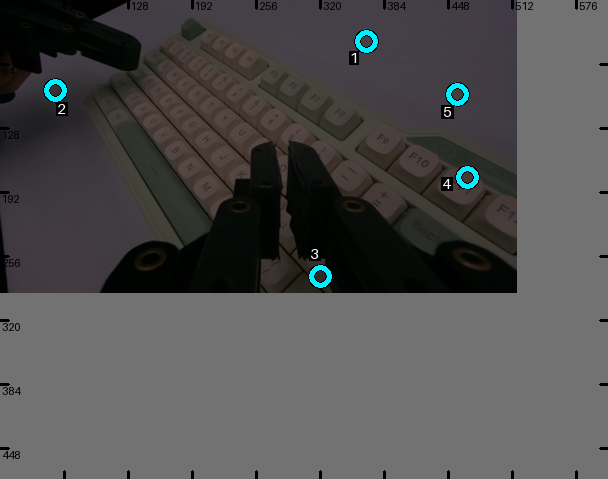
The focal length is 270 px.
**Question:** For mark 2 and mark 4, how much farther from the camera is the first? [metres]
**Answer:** My estimate is 0.192 m.

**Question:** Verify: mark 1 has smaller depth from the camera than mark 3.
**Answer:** No

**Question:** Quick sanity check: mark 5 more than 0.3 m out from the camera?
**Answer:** No

